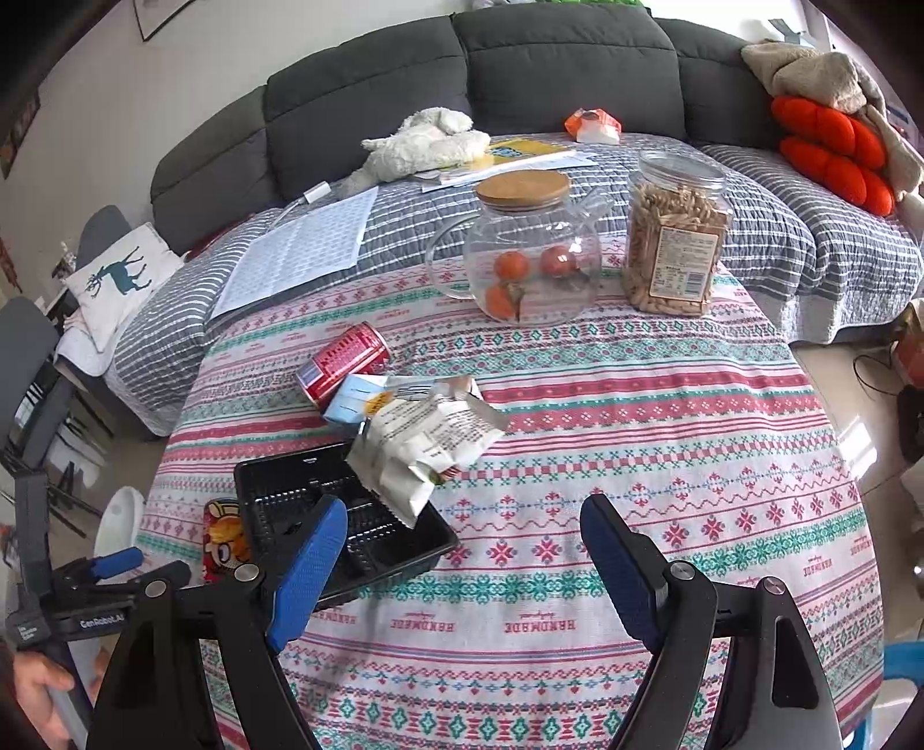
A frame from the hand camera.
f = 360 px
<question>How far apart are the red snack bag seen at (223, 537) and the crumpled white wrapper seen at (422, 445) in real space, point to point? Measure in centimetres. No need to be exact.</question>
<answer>Estimated: 17 cm.</answer>
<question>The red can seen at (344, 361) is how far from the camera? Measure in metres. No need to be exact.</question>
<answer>Maybe 0.30 m.</answer>
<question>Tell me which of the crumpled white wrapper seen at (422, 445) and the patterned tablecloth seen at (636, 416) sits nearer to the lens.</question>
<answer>The crumpled white wrapper is the nearer one.</answer>
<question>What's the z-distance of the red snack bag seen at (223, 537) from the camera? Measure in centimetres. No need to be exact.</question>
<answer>I'd estimate 21 cm.</answer>
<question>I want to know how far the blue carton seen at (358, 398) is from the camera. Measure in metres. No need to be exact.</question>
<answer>The blue carton seen at (358, 398) sits about 0.28 m away.</answer>
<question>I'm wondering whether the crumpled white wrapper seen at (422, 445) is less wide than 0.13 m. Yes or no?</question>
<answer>Yes</answer>
